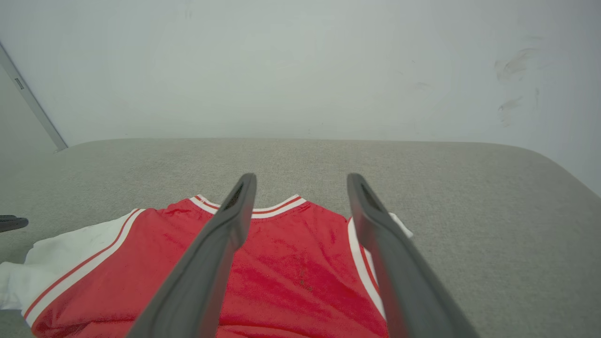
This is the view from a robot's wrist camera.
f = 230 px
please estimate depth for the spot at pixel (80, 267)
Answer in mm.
227
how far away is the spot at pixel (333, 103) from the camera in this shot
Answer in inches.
23.1
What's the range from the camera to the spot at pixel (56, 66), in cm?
67.2
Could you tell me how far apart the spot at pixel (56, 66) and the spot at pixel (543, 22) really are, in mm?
1281
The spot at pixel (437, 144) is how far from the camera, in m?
0.427
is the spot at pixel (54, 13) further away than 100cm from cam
No
